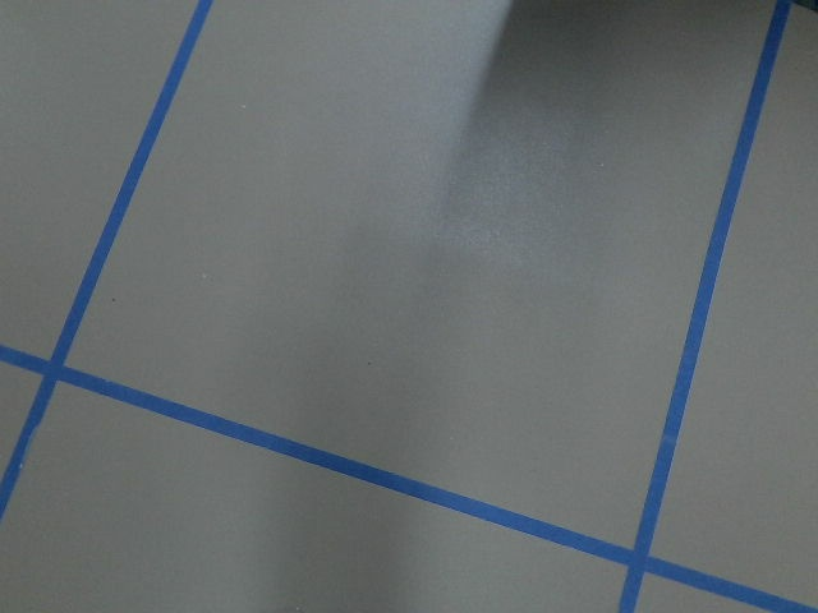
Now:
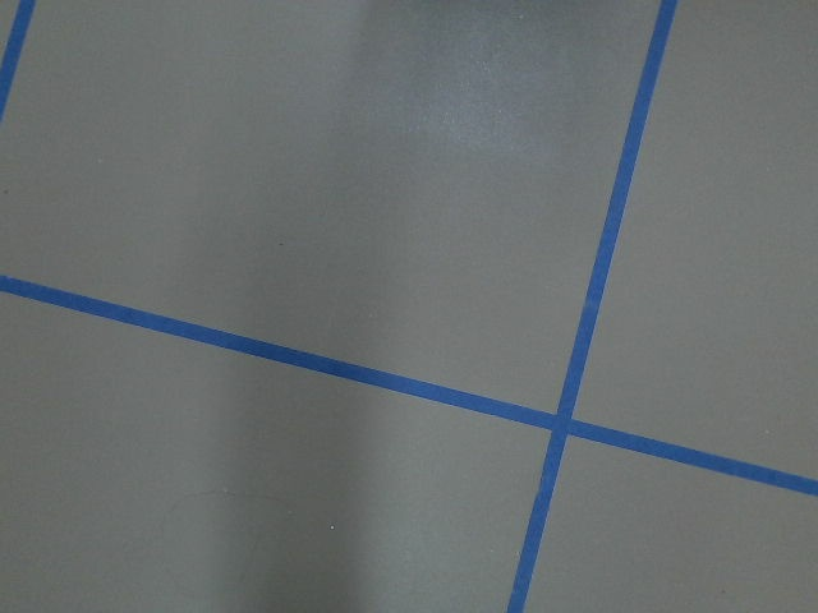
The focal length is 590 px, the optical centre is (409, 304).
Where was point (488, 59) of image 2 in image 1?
[570, 200]
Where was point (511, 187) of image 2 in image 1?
[590, 320]
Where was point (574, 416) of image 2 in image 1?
[651, 553]
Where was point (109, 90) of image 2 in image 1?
[218, 213]
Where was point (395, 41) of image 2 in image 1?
[483, 181]
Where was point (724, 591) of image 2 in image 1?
out of view
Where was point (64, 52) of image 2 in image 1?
[180, 178]
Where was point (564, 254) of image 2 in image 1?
[641, 388]
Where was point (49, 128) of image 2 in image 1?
[160, 244]
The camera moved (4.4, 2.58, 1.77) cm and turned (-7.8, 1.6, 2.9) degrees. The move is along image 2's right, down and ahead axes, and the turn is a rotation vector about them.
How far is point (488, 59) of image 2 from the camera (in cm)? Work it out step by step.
Same point in image 1: (570, 200)
Lens distortion: small
Corrected for the turn = (570, 200) rotated by (7.8, -1.6, -2.9) degrees = (550, 108)
Shift in x = 550 - 488 = 62 px
Pixels from centre = 550 - 409 = 141 px
Depth = (focal length * move right - pixels from centre * move ahead) / shift = (590 * 4.4 - 141 * 1.77) / 62 = (2596 - 249.57) / 62 = 2346.43 / 62 = 37.8 cm
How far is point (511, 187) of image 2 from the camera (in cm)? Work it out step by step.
Same point in image 1: (590, 320)
Lens distortion: small
Corrected for the turn = (590, 320) rotated by (7.8, -1.6, -2.9) degrees = (572, 231)
Shift in x = 572 - 511 = 61 px
Pixels from centre = 572 - 409 = 163 px
Depth = (focal length * move right - pixels from centre * move ahead) / shift = (590 * 4.4 - 163 * 1.77) / 61 = (2596 - 288.51) / 61 = 2307.49 / 61 = 37.8 cm
